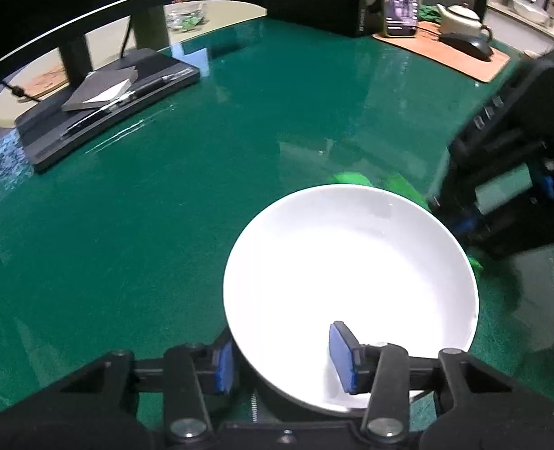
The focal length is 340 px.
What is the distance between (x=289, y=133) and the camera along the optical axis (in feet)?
0.97

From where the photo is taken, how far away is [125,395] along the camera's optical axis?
0.225ft

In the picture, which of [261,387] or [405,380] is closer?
[405,380]

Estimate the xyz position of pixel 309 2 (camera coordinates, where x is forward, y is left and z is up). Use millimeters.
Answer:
(485, -52, 383)

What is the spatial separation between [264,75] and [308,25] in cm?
23.5

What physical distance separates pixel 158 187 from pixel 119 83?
189 mm

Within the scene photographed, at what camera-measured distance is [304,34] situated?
0.49 metres

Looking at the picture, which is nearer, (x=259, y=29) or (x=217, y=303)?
(x=217, y=303)

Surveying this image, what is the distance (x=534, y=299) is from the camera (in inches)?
7.18

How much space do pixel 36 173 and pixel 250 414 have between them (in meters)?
0.31

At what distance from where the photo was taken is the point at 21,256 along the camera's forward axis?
8.49 inches

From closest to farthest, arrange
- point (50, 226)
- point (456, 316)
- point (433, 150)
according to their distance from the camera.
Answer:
point (456, 316), point (50, 226), point (433, 150)

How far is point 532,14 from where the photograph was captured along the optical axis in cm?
108.5

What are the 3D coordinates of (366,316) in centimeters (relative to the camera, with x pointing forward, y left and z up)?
(15.5, -4.3, -4.4)

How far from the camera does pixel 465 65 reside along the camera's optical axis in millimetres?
435

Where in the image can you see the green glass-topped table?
(200, 189)

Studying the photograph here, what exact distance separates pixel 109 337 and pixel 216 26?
2.385 feet

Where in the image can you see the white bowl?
[351, 271]

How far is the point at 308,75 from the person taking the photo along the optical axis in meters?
0.38
